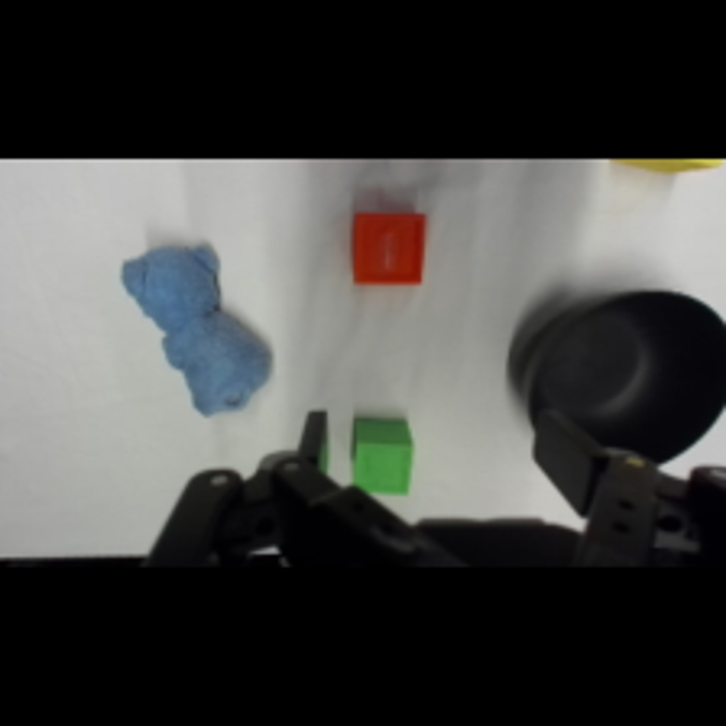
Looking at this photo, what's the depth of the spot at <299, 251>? 36.1 cm
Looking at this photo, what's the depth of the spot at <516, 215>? 35.2 cm
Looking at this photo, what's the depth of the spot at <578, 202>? 34.8 cm
